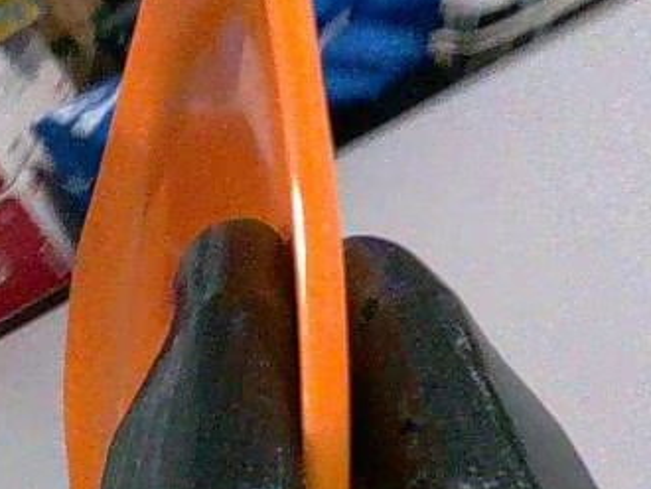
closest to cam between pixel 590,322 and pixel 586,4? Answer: pixel 590,322
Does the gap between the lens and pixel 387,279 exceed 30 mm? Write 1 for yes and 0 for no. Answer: 1
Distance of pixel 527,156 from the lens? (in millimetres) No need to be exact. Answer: 501 mm
